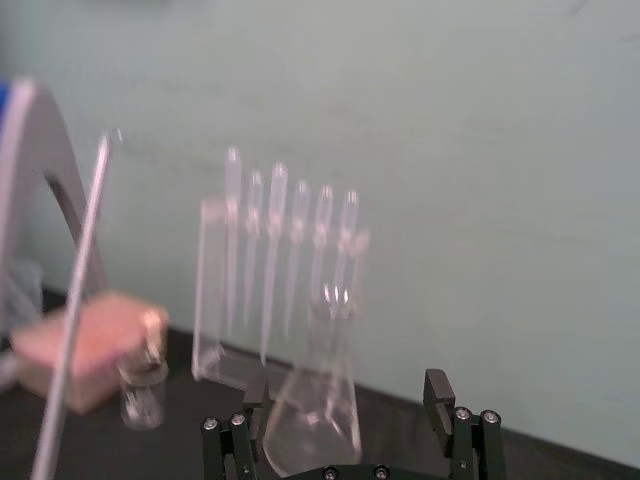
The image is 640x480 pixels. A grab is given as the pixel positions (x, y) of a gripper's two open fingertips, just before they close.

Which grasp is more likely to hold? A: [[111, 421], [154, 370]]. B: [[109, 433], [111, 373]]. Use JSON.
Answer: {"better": "A", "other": "slips"}

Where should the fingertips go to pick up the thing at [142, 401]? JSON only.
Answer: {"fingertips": [[106, 401], [178, 390]]}

